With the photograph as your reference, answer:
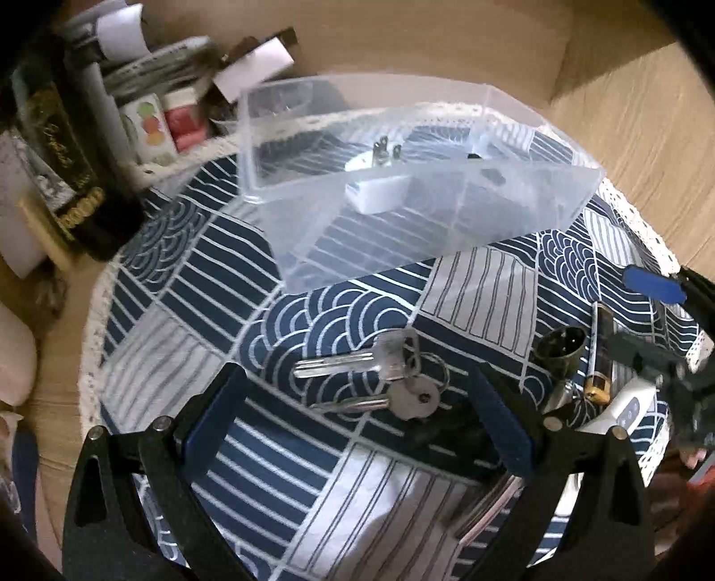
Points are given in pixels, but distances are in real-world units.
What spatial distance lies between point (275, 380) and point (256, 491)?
0.179ft

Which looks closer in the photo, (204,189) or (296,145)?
(204,189)

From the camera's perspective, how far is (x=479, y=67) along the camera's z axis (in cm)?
25.9

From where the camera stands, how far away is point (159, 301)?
5.35 inches

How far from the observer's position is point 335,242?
0.118 metres

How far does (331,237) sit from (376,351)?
57 mm

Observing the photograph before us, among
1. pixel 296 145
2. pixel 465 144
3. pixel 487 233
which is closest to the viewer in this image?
pixel 487 233

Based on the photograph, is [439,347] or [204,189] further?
[204,189]

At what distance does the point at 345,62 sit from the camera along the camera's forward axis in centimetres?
24.0

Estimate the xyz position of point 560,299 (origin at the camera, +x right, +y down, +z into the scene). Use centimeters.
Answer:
(14.3, 0.7, 15.5)

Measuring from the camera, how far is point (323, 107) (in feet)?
0.663

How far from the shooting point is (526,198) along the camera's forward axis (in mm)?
137

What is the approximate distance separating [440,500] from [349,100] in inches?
11.37

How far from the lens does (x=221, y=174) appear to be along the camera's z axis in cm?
19.1

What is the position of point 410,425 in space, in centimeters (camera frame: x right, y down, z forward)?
(2.4, 6.2, 11.2)

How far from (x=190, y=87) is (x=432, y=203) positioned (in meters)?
0.209

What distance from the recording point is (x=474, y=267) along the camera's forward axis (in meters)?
0.162

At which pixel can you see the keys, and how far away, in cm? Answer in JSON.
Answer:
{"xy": [406, 400], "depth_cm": 11.6}
